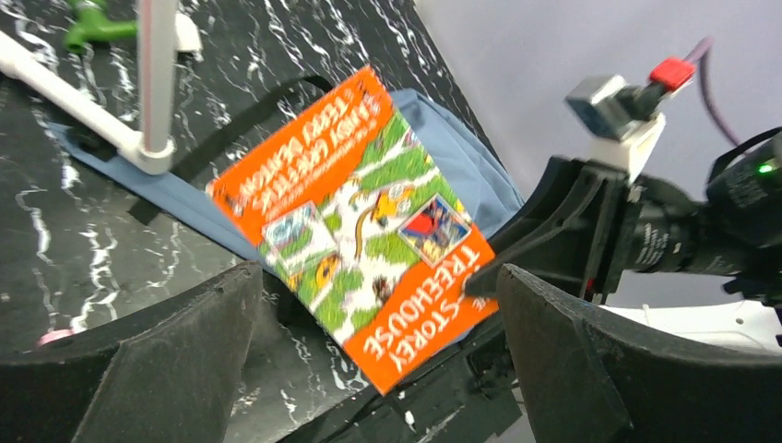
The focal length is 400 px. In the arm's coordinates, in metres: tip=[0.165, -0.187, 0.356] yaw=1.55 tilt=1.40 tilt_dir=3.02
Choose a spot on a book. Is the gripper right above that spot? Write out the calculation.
Book: at (335, 196)
Going straight down, the gripper lands at: (211, 379)
Offset right in the picture: about 0.019 m
Offset up in the picture: about 0.089 m
Picture right, in the arm's axes = (cos(yaw), sin(yaw)) = (cos(1.55), sin(1.55)) = (0.021, 1.000)
Picture up, in the arm's axes = (-sin(yaw), cos(yaw)) = (-1.000, 0.021)
Move = offset right * picture right + offset up * picture up = 0.019 * (0.021, 1.000) + 0.089 * (-1.000, 0.021) = (-0.089, 0.021) m
Goal = tip + move = (0.165, -0.187) + (-0.089, 0.021) = (0.076, -0.166) m
Length of the move = sqrt((-0.089)^2 + 0.021^2) = 0.091 m
Lined up (within 0.02 m)? 0.091 >= 0.02, so no
